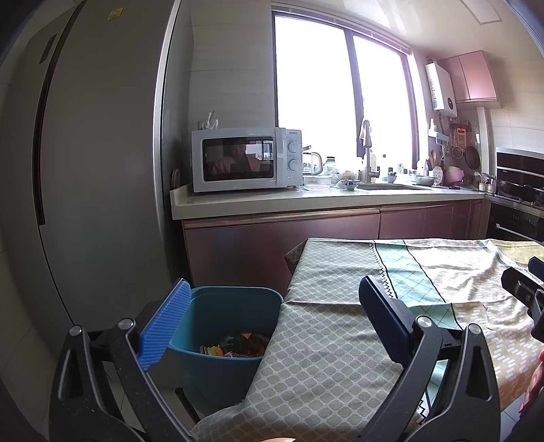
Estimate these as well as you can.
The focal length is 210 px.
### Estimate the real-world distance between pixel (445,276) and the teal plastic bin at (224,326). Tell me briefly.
Roughly 463 millimeters in a straight line.

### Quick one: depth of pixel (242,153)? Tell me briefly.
Roughly 775 millimeters.

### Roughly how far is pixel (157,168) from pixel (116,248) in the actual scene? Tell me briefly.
Roughly 253 millimeters.

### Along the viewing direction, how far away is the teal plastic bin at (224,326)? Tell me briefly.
Around 405 millimeters.

